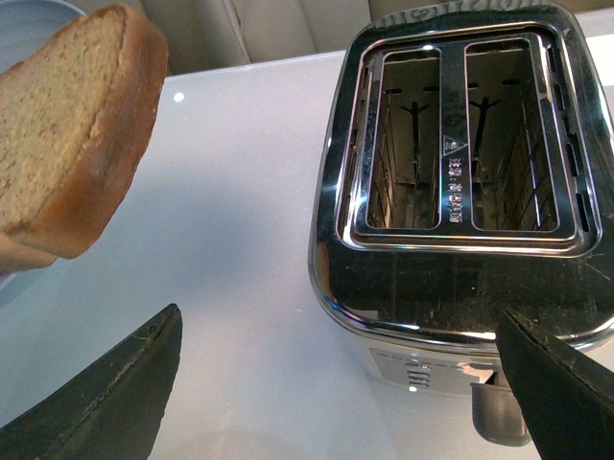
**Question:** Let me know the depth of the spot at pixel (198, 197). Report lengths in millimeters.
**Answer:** ~516 millimetres.

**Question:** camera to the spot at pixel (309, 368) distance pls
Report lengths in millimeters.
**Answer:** ~360 millimetres.

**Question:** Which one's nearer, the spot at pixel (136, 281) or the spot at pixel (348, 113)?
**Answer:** The spot at pixel (348, 113).

